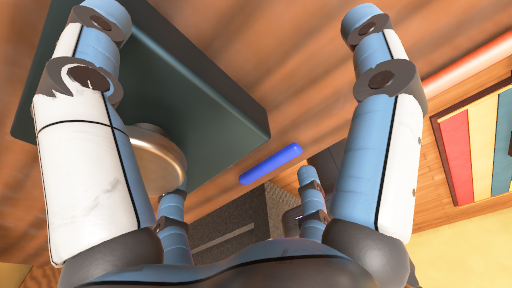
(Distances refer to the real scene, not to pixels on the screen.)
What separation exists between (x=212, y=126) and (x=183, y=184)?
0.058 m

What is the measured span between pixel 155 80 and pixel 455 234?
457.5 centimetres

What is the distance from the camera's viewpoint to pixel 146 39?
0.104 metres

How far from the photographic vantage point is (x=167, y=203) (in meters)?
0.138

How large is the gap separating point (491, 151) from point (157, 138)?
260.0 cm

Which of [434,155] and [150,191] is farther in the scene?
[434,155]

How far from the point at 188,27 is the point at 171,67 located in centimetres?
4.6

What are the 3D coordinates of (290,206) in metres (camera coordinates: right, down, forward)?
(0.281, 0.509, 1.546)

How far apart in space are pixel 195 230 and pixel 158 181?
183.4cm

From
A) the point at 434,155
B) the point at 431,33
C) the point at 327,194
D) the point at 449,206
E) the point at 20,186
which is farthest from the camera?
the point at 449,206

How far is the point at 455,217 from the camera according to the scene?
2908 mm

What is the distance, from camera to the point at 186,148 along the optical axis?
0.538 ft

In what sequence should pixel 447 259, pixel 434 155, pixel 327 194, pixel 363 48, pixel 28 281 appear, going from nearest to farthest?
pixel 363 48 → pixel 327 194 → pixel 28 281 → pixel 434 155 → pixel 447 259

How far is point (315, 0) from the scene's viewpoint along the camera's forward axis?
13.3 centimetres

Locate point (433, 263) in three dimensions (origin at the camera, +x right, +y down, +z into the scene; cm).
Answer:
(282.2, 190.0, 301.5)

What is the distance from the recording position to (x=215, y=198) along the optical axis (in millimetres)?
316

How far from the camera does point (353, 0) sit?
134mm

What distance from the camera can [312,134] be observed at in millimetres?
226

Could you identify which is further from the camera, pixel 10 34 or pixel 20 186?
pixel 20 186

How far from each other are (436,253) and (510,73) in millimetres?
3179

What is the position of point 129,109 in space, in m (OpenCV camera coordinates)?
(-0.088, -0.024, 0.133)

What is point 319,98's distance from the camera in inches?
7.51

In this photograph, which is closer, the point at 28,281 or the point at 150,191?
the point at 150,191
